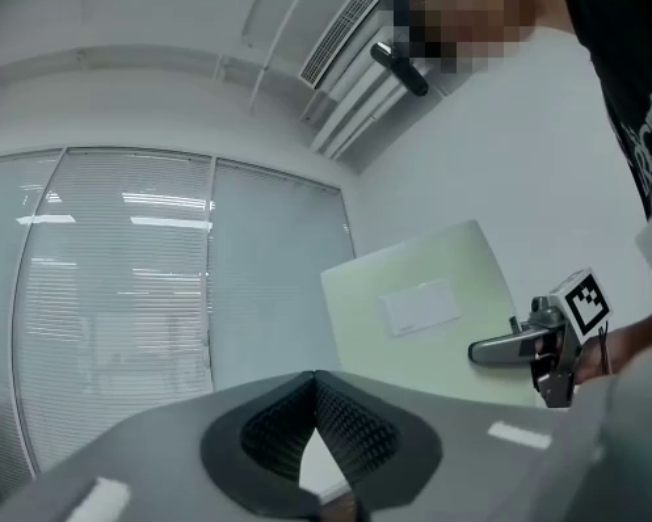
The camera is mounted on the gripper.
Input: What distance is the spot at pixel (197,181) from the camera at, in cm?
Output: I'd estimate 108 centimeters.
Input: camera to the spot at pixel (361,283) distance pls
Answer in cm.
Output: Approximately 28 centimeters.
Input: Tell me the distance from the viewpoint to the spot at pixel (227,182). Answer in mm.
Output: That's 1214 millimeters.
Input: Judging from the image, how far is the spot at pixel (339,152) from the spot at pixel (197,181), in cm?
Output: Straight line: 137 centimeters.
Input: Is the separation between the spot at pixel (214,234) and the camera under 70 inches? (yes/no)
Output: Yes
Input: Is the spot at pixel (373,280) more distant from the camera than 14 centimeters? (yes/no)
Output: Yes
